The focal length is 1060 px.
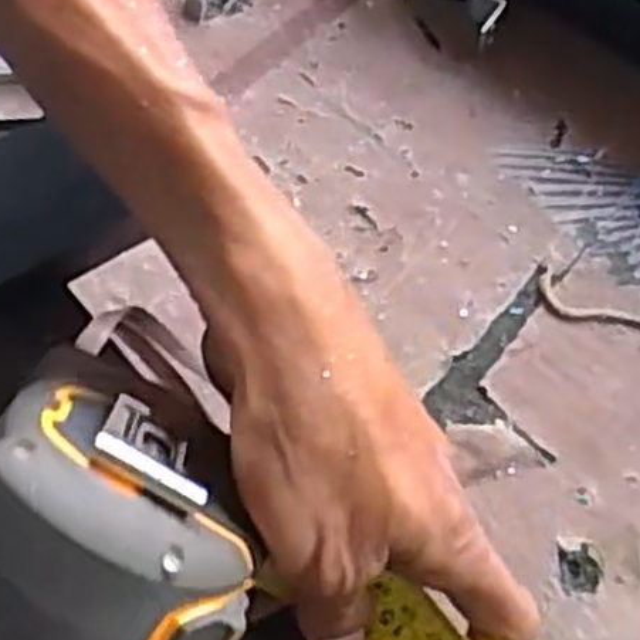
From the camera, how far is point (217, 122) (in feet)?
0.84

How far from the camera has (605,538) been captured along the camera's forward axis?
39.3 cm

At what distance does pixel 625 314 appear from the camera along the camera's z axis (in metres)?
0.42

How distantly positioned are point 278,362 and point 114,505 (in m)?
0.05

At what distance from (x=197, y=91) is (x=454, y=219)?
20.1cm

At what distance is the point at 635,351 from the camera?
417mm

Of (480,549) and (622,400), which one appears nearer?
(480,549)

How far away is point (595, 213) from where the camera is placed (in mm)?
438

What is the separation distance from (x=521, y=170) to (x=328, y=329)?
0.21 meters

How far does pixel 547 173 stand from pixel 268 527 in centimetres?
23.4

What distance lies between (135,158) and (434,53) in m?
0.24

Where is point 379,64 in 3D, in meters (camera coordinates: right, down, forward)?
(0.027, -0.114, 0.464)

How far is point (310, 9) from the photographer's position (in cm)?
47.6

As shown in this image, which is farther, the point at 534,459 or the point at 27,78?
the point at 534,459

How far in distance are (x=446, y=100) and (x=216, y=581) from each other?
26.6cm

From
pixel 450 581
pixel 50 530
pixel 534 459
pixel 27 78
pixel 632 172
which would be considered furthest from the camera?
pixel 632 172

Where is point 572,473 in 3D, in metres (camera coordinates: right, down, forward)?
(0.093, 0.055, 0.402)

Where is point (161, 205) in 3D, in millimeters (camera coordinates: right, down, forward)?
(-40, -29, 268)

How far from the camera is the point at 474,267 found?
429 mm

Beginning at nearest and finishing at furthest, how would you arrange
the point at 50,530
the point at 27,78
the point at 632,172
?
the point at 50,530, the point at 27,78, the point at 632,172

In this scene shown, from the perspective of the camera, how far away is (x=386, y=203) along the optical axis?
442mm

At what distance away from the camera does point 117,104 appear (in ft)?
0.84

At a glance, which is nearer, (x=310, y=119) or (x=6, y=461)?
(x=6, y=461)
